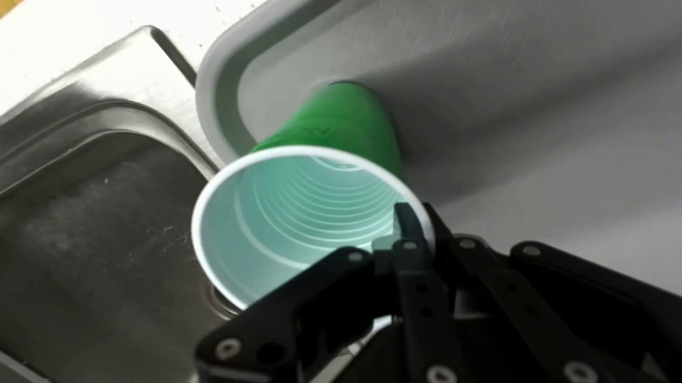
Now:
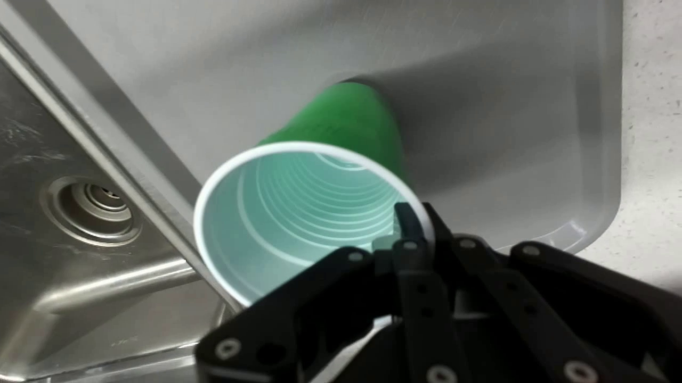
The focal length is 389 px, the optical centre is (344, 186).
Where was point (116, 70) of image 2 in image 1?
hidden
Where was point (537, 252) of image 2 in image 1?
on the gripper
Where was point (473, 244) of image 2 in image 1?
on the gripper
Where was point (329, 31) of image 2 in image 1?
[514, 173]
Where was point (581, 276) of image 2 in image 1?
on the gripper
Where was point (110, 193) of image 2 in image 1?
hidden
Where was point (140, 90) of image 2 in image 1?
hidden
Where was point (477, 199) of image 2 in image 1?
hidden
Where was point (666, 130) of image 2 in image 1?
out of view
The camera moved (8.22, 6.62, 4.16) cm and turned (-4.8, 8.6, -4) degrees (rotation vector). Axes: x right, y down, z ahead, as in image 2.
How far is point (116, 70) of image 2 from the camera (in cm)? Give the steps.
Same point in image 1: hidden, so can't triangulate
Estimated depth ≈ 23.9 cm
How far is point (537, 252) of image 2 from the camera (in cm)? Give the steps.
Same point in image 1: it moves with the camera, so can't triangulate
Estimated depth ≈ 11.8 cm
